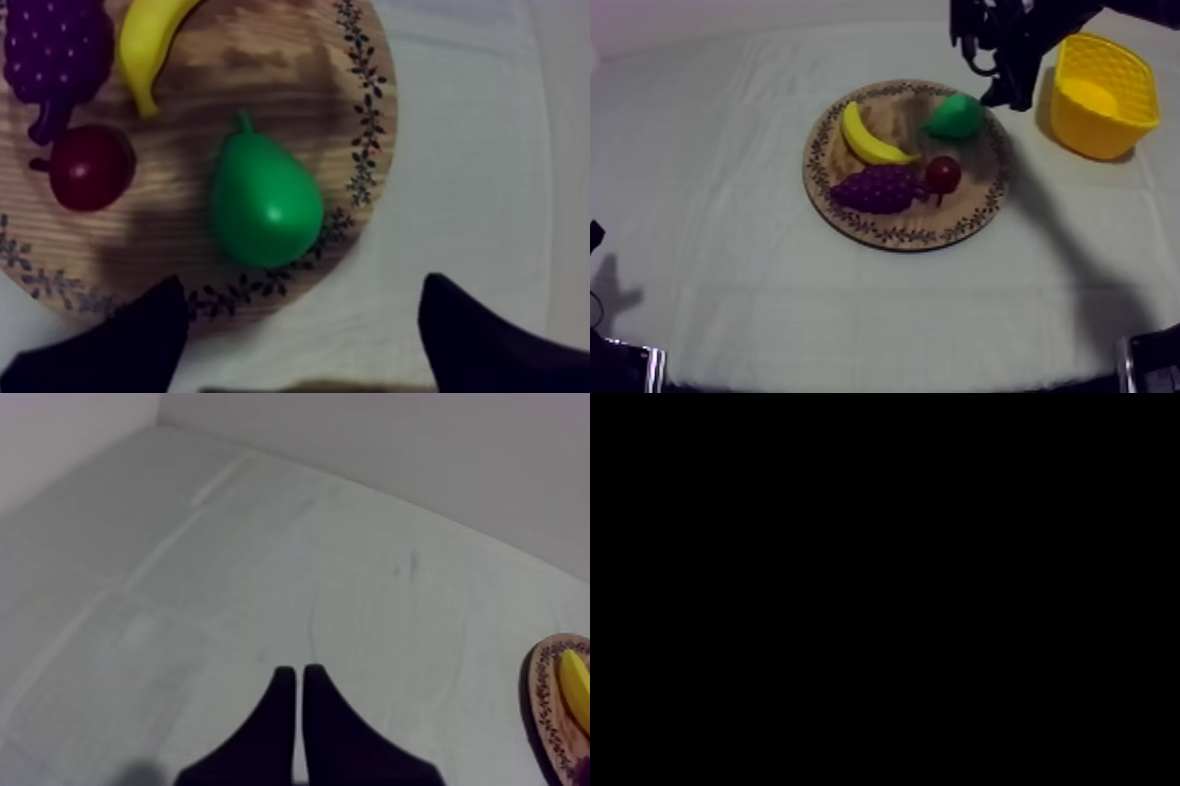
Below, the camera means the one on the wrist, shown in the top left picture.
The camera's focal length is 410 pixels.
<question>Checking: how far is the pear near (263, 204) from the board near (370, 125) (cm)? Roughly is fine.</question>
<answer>11</answer>
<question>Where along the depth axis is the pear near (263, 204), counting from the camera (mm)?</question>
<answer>198</answer>
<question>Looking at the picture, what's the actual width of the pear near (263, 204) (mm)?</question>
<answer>67</answer>
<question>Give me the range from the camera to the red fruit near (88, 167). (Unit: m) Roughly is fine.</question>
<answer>0.18</answer>
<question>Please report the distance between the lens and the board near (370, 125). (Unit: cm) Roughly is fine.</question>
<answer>27</answer>
